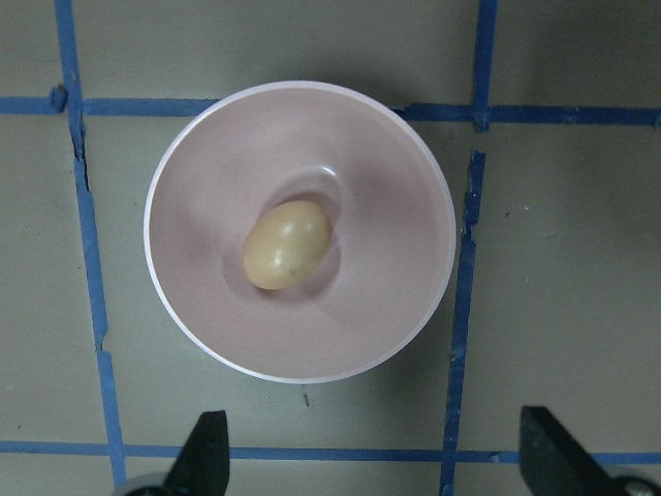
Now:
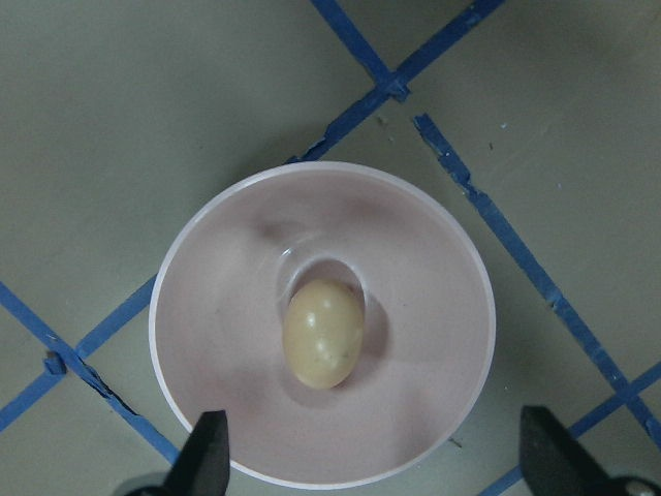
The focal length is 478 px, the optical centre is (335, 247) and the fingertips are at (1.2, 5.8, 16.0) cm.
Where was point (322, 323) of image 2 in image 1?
[295, 237]
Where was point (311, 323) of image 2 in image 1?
[286, 231]
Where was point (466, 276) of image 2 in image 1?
[426, 285]
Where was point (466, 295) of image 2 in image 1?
[414, 298]
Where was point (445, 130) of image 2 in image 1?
[487, 177]
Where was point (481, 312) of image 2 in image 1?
[412, 319]
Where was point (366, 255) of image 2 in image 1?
[361, 217]
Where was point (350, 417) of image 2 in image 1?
[256, 319]
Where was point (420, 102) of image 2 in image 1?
[487, 143]
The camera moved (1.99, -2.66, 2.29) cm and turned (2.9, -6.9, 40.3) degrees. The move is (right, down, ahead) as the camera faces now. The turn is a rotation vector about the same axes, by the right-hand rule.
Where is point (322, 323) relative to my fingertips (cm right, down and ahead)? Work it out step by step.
In image 1: (295, 237)
Lens distortion: small
With the camera's turn undone = (295, 237) rotated by (-2.9, 6.9, -40.3) degrees = (359, 268)
Shift in y = 268 - 323 = -55 px
Pixels from centre = 268 - 247 = 21 px
Depth = (focal length * move down - pixels from centre * move ahead) / shift = (478 * (-2.66) - 21 * 2.29) / (-55) = (-1271.48 - 48.09) / (-55) = -1319.57 / (-55) = 24.0 cm
Right of the camera = (x - centre x) * depth / focal length = (322 - 335) * 24.0 / 478 = -0.7 cm
Down from the camera = (y - centre y) * depth / focal length = (323 - 247) * 24.0 / 478 = 3.8 cm
From the fingertips = (right, down, depth) - fingertips = (-0.7, 3.8, 24.0) - (1.2, 5.8, 16.0) = (-1.9, -2.0, 8.0) cm
Would the fingertips close on that exact spot? no
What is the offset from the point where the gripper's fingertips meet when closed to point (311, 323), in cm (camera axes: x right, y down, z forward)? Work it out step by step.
In image 1: (286, 231)
Lens distortion: small
With the camera's turn undone = (286, 231) rotated by (-2.9, 6.9, -40.3) degrees = (349, 269)
Shift in y = 269 - 323 = -54 px
Pixels from centre = 269 - 247 = 22 px
Depth = (focal length * move down - pixels from centre * move ahead) / shift = (478 * (-2.66) - 22 * 2.29) / (-54) = (-1271.48 - 50.38) / (-54) = -1321.86 / (-54) = 24.5 cm
Right of the camera = (x - centre x) * depth / focal length = (311 - 335) * 24.5 / 478 = -1.2 cm
Down from the camera = (y - centre y) * depth / focal length = (323 - 247) * 24.5 / 478 = 3.9 cm
From the fingertips = (right, down, depth) - fingertips = (-1.2, 3.9, 24.5) - (1.2, 5.8, 16.0) = (-2.4, -1.9, 8.5) cm
Would the fingertips close on that exact spot? no
